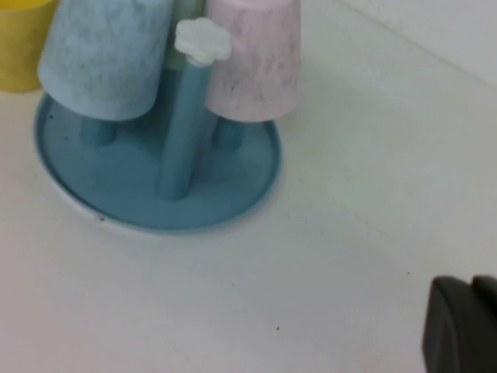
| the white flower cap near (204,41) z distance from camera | 29.0 cm |
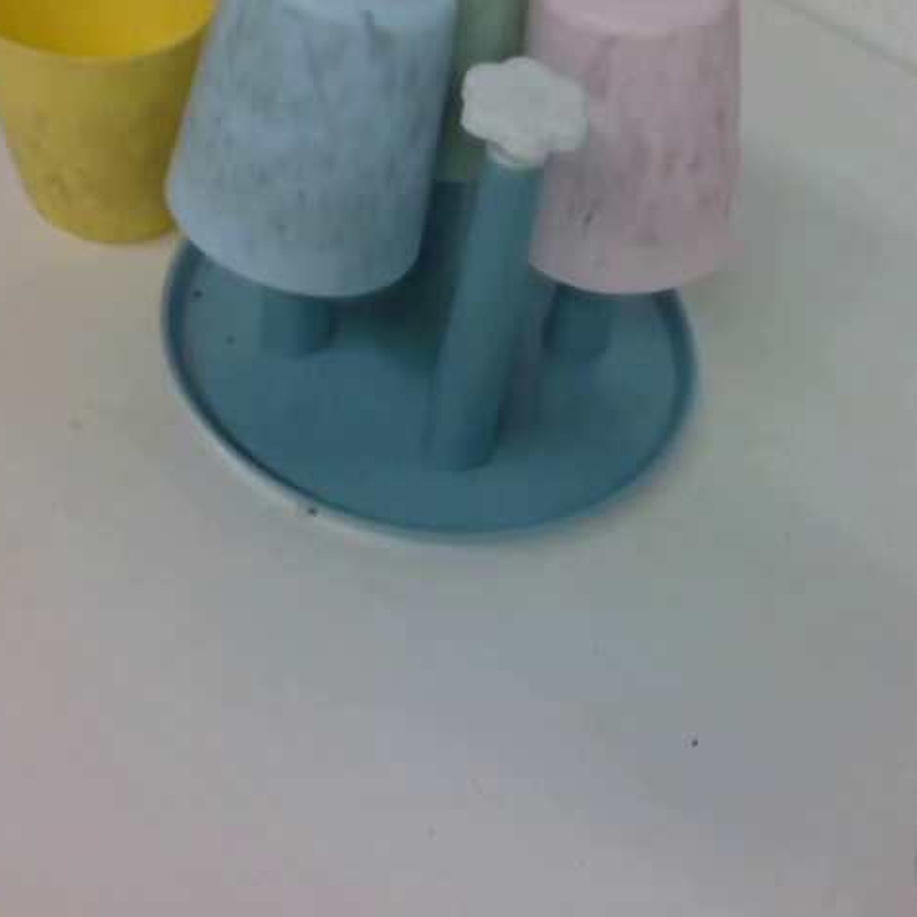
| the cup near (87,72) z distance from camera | 35.6 cm |
